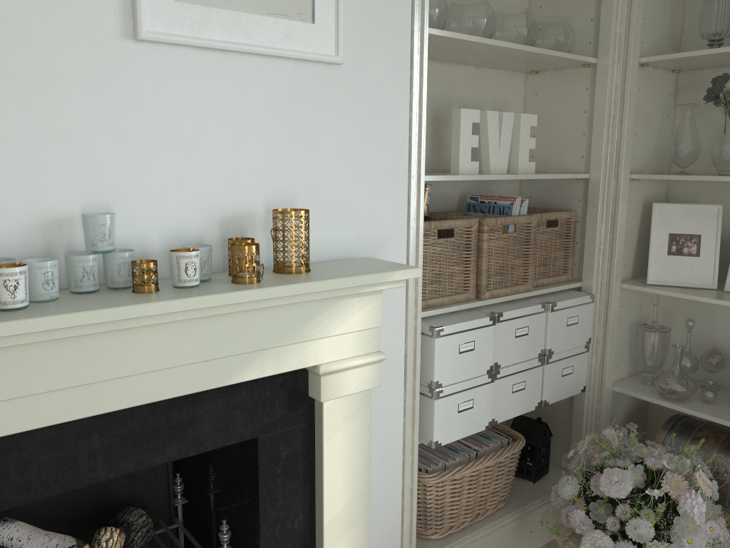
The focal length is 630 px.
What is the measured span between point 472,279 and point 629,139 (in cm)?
82

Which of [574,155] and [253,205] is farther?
[574,155]

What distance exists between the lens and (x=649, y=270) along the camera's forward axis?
2.35 metres

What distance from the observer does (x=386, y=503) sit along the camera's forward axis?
6.12ft

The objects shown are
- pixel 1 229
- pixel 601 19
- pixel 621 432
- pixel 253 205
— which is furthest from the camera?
pixel 601 19

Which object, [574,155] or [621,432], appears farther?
[574,155]

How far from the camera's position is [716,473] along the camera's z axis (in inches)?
85.1

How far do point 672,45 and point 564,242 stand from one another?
86 cm

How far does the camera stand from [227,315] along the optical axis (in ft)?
4.15

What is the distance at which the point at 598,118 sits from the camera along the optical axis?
2.28 meters

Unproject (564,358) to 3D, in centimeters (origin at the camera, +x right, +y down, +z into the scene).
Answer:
(72, 30, 228)

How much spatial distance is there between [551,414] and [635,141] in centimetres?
113

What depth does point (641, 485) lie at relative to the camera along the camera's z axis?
1.82 meters

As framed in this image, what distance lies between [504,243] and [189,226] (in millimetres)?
1133

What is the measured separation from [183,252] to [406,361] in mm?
829

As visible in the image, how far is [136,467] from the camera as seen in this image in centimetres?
125

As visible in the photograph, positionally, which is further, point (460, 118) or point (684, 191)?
point (684, 191)

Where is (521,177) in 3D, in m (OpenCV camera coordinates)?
(0.52, -0.32, 2.10)

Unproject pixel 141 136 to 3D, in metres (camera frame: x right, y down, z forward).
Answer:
(-0.45, -0.28, 1.28)

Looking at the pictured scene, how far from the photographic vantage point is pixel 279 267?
1397mm

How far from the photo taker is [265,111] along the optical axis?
1.44 meters

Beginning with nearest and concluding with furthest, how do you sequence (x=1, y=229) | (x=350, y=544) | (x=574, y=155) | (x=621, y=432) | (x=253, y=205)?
(x=1, y=229)
(x=253, y=205)
(x=350, y=544)
(x=621, y=432)
(x=574, y=155)

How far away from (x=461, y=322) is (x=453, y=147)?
58 cm
